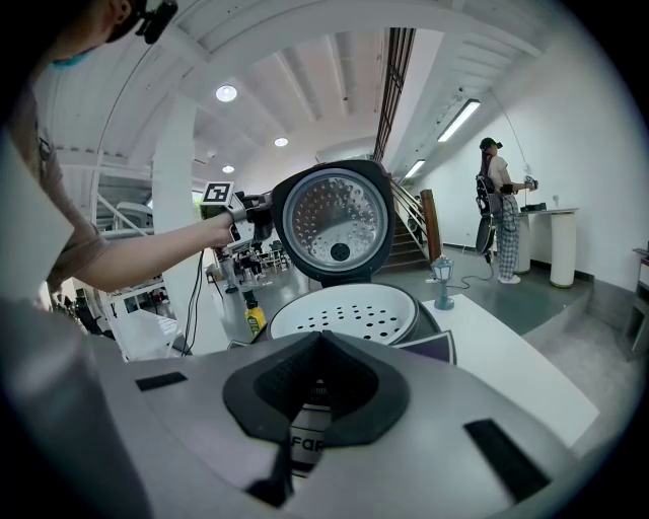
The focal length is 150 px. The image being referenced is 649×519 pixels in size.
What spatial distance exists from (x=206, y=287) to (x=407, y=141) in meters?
3.663

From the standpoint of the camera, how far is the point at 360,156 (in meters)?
6.570

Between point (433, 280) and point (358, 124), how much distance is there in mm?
7199

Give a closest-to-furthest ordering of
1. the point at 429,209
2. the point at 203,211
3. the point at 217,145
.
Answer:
the point at 203,211 → the point at 429,209 → the point at 217,145

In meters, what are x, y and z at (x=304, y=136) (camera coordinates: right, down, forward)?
(-0.946, -5.611, 5.973)

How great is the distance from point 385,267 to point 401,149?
8.013ft

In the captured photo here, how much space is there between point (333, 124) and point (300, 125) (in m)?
1.468

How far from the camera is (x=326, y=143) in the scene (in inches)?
237.20

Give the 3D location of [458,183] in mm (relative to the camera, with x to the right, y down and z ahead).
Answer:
(2902, -1600, 2508)

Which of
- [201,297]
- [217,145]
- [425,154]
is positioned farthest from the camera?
[217,145]

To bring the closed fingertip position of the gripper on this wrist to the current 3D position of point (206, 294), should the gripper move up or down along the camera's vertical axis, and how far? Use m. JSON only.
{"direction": "down", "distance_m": 0.228}

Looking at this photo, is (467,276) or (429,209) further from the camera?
(429,209)

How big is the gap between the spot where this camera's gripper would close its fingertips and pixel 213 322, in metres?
1.324

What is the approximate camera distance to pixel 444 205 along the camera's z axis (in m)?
3.309

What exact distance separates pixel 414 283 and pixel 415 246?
43.50 inches

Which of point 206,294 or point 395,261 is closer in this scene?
point 206,294

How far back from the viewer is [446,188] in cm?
299.9

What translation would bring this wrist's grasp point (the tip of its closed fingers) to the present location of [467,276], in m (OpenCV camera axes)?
(1.938, 0.201, 1.515)

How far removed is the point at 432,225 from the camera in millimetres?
2085

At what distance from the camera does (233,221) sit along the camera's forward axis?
0.278m

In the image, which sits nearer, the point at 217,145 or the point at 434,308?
the point at 434,308

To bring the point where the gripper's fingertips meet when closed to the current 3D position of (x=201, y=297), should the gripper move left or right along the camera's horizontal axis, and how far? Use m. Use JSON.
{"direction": "left", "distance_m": 0.913}

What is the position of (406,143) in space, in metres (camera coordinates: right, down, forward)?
(1.557, -2.200, 2.345)

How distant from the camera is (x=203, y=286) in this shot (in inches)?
37.75

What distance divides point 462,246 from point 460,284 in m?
2.185

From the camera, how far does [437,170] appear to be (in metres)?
3.140

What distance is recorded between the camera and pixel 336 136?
582.3 centimetres
